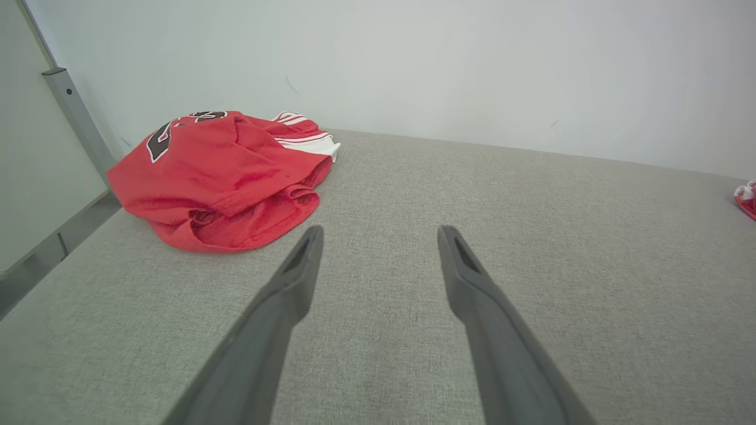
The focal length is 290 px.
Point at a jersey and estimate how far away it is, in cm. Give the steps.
Position in the image: (224, 177)
Edges: (108, 182), (321, 182)
Span in pixels = 321 - 108 = 213 px
Actual span ≈ 20.5 cm
Depth = focal length · actual span / span in pixels = 290 · 20.5 / 213 = 27.9 cm
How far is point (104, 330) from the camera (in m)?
0.197
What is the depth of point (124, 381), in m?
0.175
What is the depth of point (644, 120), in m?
0.562
